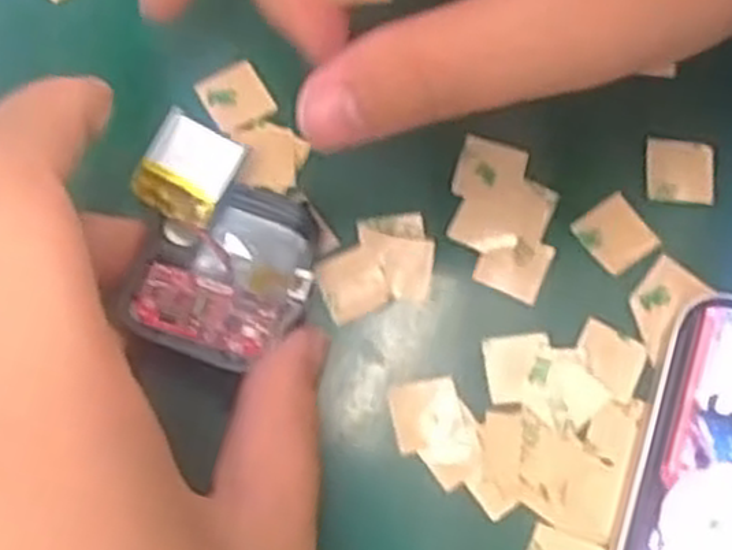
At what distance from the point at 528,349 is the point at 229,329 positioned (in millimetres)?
68

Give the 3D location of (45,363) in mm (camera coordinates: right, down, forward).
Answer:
(-47, 13, 146)

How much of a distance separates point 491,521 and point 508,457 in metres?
0.01

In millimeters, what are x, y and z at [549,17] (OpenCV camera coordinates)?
(32, -45, 183)

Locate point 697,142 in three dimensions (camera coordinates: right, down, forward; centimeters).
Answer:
(7.9, -3.1, 25.1)

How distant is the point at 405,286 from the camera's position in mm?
234

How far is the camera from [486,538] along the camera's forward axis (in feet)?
0.72

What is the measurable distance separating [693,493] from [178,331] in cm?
11.4

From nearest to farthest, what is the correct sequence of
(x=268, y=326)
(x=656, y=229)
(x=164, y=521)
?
(x=164, y=521) < (x=268, y=326) < (x=656, y=229)

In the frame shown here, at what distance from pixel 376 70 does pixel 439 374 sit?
0.07 meters

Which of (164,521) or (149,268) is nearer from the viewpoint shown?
(164,521)

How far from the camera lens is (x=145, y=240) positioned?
222 mm

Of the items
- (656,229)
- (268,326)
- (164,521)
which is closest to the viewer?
(164,521)

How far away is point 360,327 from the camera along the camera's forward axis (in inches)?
9.08

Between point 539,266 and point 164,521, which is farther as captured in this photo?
point 539,266

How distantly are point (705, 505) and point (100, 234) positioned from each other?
0.14 meters

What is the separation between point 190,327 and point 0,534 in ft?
0.26

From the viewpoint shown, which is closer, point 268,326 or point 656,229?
point 268,326

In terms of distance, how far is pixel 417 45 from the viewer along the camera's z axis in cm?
19.0

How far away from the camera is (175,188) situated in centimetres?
22.1

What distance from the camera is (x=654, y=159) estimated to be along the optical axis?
0.25 metres

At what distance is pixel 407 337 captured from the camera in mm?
231

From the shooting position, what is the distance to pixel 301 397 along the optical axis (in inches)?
8.18
